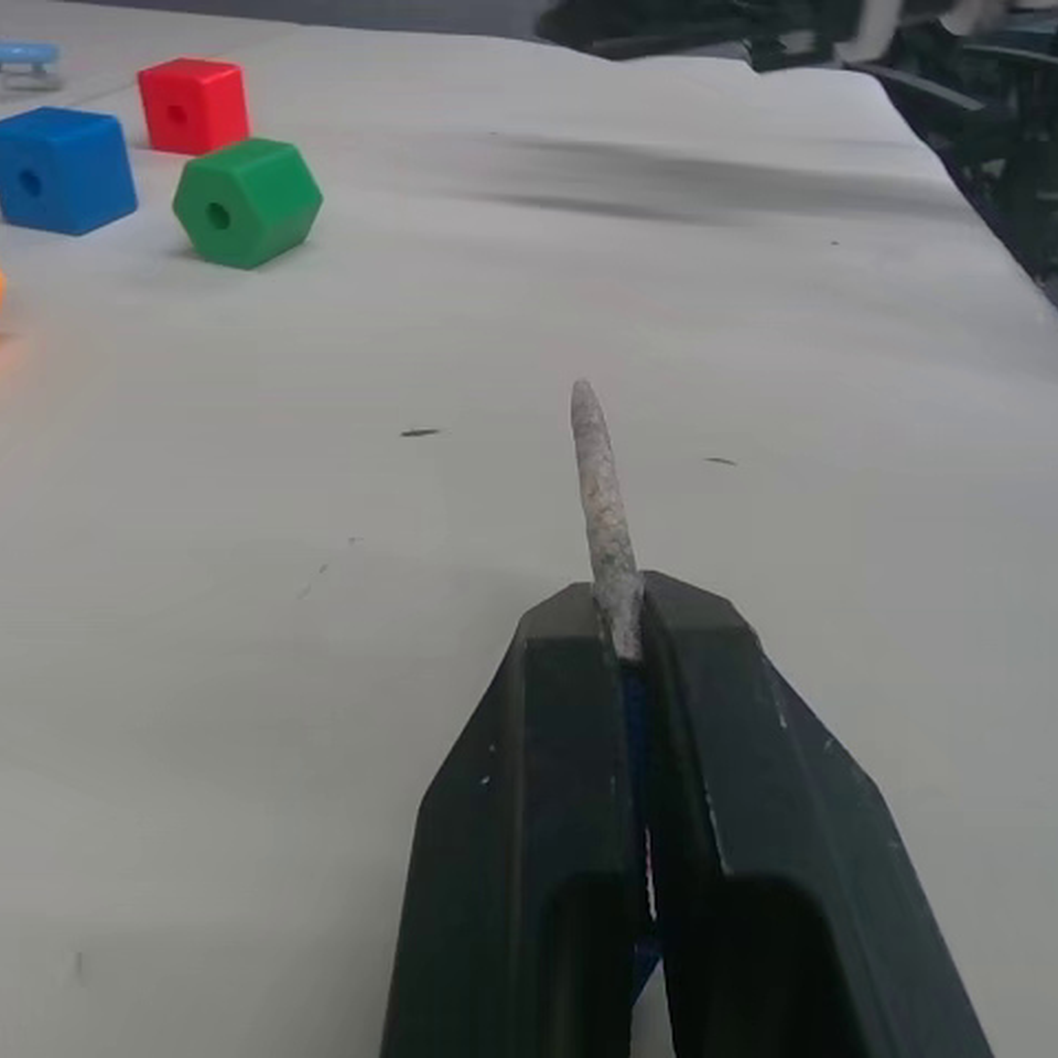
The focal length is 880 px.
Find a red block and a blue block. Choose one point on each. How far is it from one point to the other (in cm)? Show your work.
Red block: pixel (195, 98), depth ~ 32.7 cm
Blue block: pixel (58, 164), depth ~ 25.4 cm
Gap in the image plane ~ 5.6 cm
Depth gap = 32.7 - 25.4 = 7.3 cm
Total distance = sqrt(gap in the image plane**2 + depth gap**2) = sqrt(5.6**2 + 7.3**2) = 9.2 cm
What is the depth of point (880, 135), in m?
0.431
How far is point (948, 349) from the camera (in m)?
0.234
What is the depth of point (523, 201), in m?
0.314
